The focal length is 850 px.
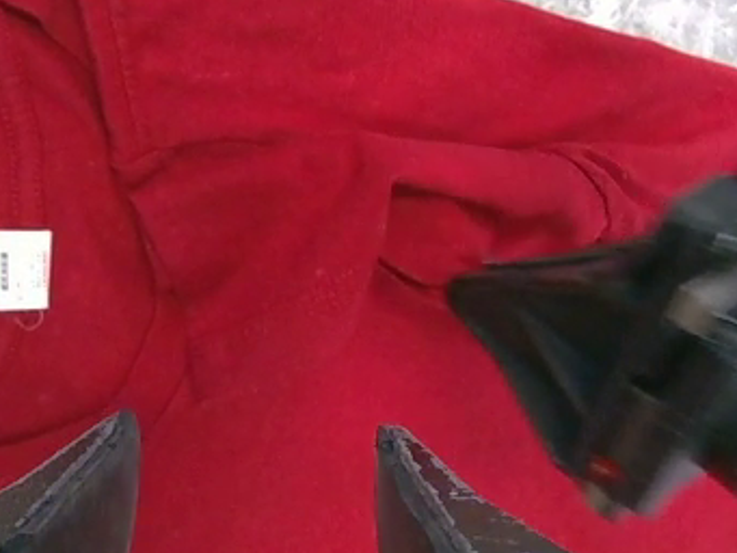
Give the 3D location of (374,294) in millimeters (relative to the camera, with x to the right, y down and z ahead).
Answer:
(2, 8, 342)

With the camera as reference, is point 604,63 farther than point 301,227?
Yes

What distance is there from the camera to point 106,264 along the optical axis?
28.5cm

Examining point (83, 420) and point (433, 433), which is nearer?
point (83, 420)

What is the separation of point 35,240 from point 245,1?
0.367ft

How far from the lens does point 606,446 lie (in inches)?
9.36

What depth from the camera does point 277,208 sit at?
1.031 ft

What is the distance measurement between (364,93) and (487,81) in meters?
0.058

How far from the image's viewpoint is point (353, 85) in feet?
1.078

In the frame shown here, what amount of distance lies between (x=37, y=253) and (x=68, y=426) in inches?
2.42

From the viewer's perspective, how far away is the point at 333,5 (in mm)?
319

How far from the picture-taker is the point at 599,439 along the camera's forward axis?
24.0 cm

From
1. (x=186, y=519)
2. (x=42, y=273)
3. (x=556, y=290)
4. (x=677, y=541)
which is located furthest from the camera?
(x=677, y=541)

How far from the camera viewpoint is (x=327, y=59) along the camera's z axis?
321mm

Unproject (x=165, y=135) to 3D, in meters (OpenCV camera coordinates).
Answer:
(-0.070, -0.048, 0.290)

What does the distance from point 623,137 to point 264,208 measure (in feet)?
0.596

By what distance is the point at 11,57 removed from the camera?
10.38 inches

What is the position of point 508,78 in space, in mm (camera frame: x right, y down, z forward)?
(57, -81, 364)

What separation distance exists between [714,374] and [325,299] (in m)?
0.162

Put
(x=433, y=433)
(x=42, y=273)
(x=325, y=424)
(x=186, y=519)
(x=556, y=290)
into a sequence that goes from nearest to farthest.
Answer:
(x=556, y=290), (x=42, y=273), (x=186, y=519), (x=325, y=424), (x=433, y=433)

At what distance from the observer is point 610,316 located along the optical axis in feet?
0.768

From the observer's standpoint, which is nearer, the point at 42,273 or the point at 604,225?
the point at 42,273

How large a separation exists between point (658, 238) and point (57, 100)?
18.8 cm
